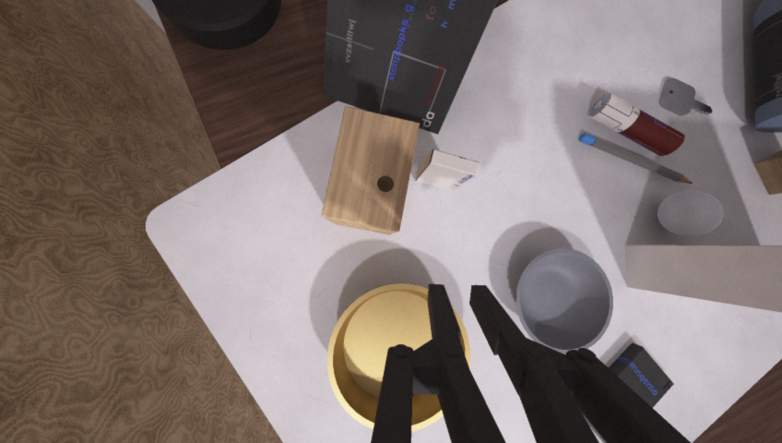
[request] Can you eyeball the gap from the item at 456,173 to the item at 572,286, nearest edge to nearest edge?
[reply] 3.0 in
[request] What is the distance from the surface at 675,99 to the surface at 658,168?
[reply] 2.7 in
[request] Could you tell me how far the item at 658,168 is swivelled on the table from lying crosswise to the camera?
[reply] 21 deg
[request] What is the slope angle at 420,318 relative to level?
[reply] 0 deg
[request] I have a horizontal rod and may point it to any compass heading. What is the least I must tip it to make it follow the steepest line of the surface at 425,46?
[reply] 58 deg
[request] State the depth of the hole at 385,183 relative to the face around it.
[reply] 0.5 in
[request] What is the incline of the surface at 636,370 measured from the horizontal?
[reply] 0 deg
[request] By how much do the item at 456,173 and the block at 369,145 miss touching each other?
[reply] 0.5 in
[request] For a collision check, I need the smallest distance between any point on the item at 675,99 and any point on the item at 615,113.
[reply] 1.1 in
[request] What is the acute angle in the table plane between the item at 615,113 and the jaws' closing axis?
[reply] 25 deg
